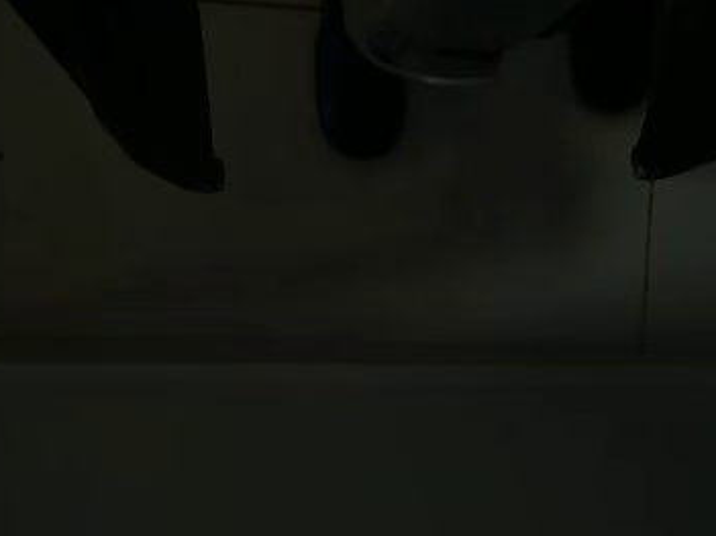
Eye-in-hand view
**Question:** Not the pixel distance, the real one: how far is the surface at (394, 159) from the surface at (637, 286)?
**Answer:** 238 millimetres

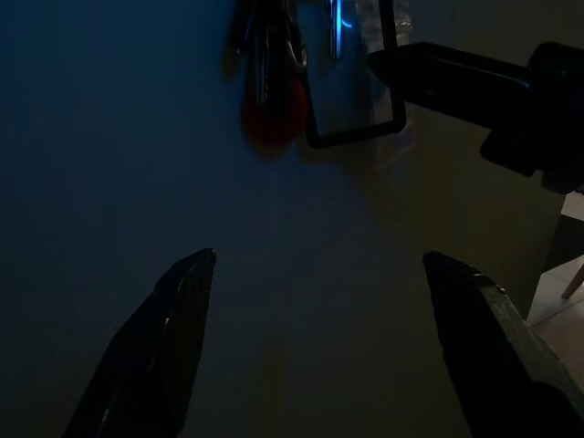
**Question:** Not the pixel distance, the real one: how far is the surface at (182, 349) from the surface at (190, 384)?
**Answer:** 13 millimetres

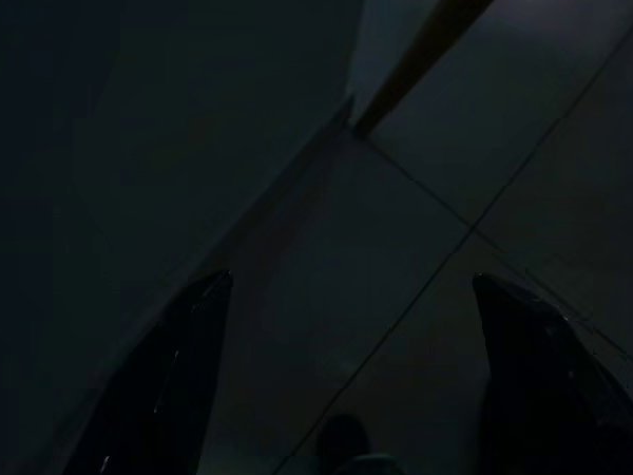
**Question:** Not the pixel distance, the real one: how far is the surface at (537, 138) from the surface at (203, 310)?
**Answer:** 751 millimetres

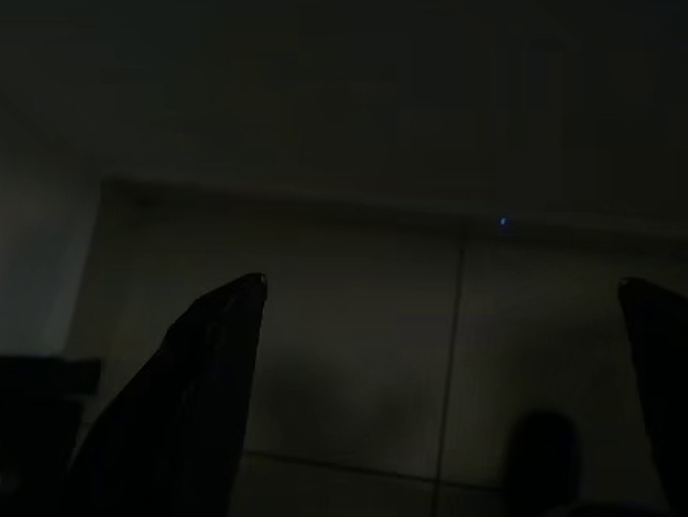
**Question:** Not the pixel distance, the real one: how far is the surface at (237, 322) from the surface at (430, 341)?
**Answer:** 586 millimetres

